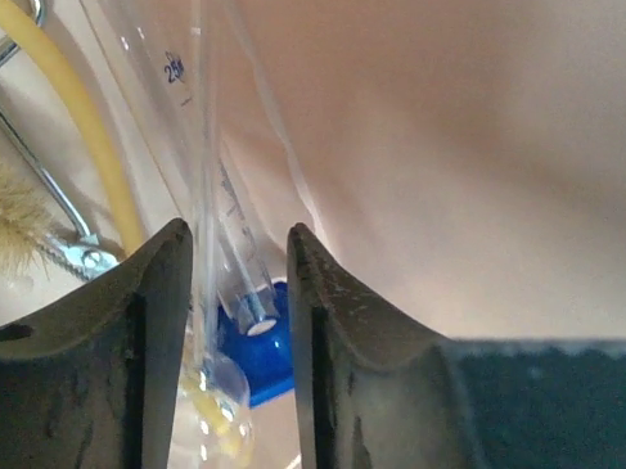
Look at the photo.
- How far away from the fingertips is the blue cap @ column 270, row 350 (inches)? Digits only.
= 3.0
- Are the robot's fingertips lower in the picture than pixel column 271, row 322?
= no
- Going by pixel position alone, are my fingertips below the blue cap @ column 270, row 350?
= no
